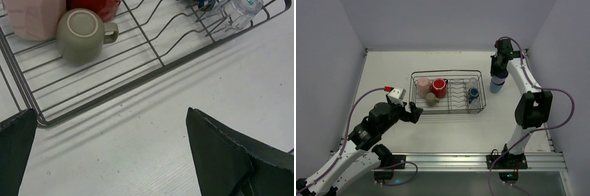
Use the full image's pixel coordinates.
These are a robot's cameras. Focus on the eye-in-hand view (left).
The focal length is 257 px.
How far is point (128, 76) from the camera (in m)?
0.401
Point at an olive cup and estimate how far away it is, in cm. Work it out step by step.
Position in the image: (81, 35)
Opposite edges: (80, 8), (80, 64)
Size in pixels = 64 - 8 = 56 px
Physical size ≈ 7.4 cm
Depth = focal length * physical size / size in pixels = 257 * 7.4 / 56 = 34.0 cm
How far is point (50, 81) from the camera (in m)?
0.369
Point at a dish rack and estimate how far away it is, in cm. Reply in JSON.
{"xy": [7, 78], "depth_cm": 35.6}
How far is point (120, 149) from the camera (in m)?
0.361
